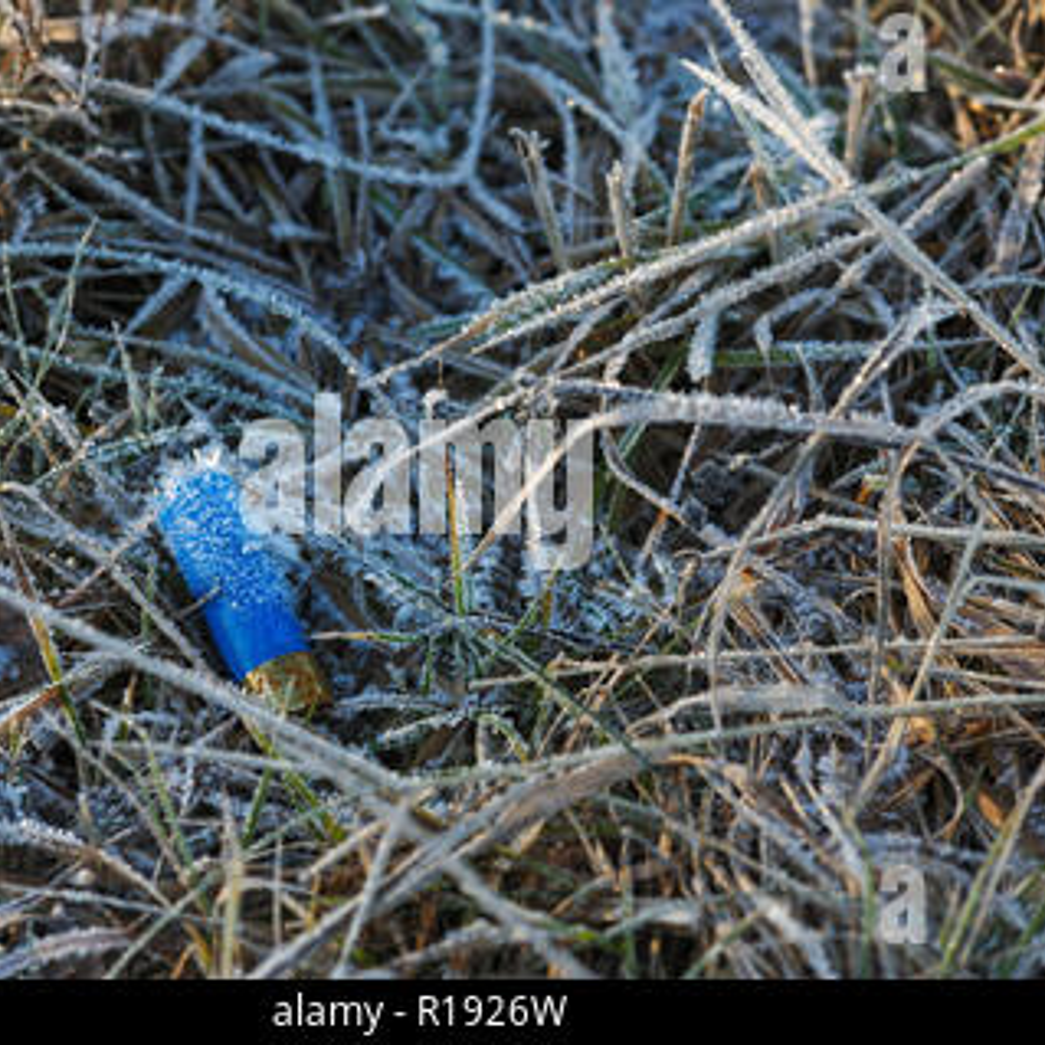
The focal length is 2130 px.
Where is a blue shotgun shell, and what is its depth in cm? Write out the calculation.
Pixel: (240, 588)
Opposite edges: (178, 473), (303, 709)
Size in pixels = sqrt((303 - 178)^2 + (709 - 473)^2) = 267 px
Physical size ≈ 6.3 cm
Depth = focal length * physical size / size in pixels = 2130 * 6.3 / 267 = 50.3 cm
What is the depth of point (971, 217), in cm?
55.4
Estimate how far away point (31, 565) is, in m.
0.512
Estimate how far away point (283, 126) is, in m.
0.594
